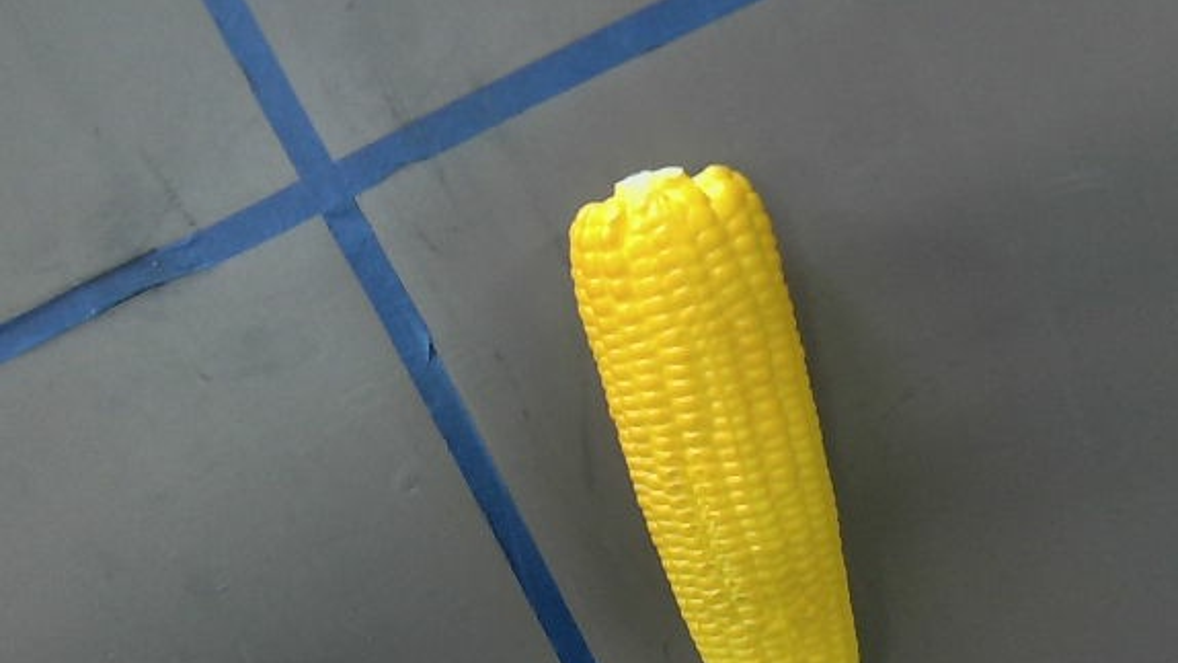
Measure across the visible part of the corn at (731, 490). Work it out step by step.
Physical span: about 4.8 cm
Opposite edges: (645, 512), (826, 466)
Span in the image = sqrt((826 - 645)^2 + (512 - 466)^2) = 187 px
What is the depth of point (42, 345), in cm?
26.7
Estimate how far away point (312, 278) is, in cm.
26.2
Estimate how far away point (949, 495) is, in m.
0.277
